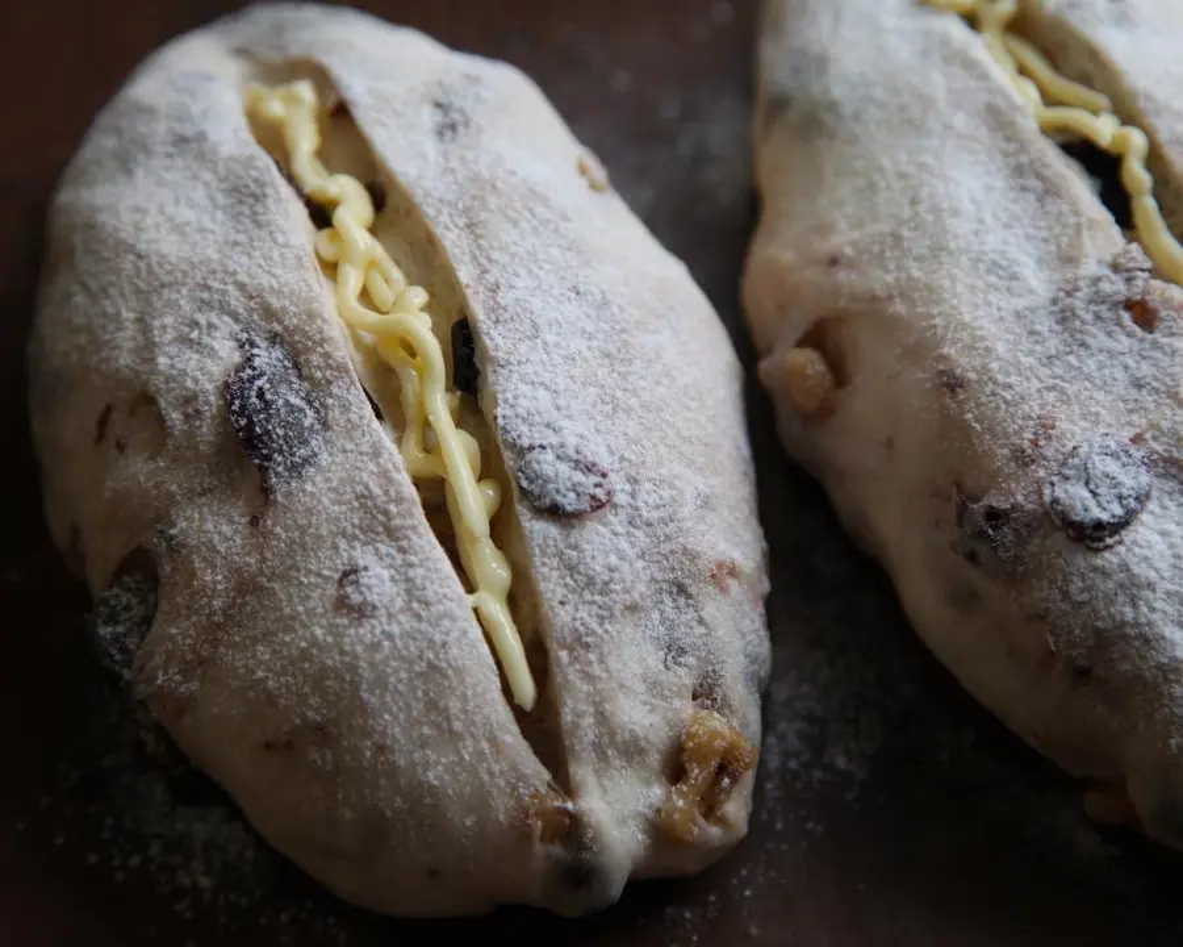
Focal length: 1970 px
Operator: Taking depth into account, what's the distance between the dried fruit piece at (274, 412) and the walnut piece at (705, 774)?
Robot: 7.3 cm
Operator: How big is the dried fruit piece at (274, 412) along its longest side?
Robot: 2.0 cm
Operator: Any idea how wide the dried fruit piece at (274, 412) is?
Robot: 1.2 cm
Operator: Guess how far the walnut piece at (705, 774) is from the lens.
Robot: 25.7 cm
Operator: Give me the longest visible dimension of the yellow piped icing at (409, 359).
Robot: 8.8 cm
